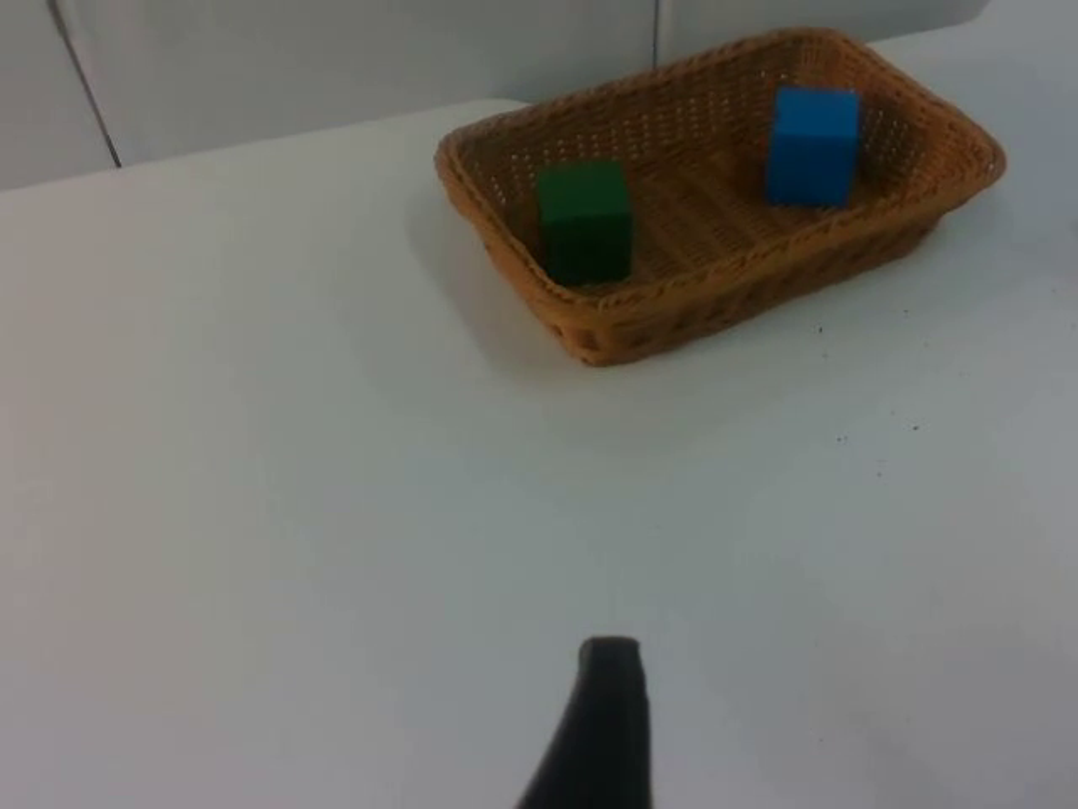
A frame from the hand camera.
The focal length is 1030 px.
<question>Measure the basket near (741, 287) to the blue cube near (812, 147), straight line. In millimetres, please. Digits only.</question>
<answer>122</answer>
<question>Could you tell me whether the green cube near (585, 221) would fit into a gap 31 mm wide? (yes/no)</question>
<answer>no</answer>
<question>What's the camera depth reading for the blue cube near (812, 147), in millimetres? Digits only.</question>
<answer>614</answer>
